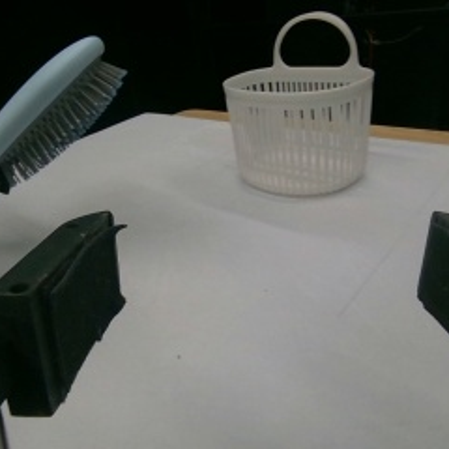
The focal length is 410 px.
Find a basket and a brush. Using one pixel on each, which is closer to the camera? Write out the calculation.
Basket: at (300, 131), depth ~ 32.8 cm
Brush: at (42, 92), depth ~ 24.9 cm
Compare the depths: 24.9 < 32.8
Closer: brush
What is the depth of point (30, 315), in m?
0.064
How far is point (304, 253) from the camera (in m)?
0.290
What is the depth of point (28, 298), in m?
0.063
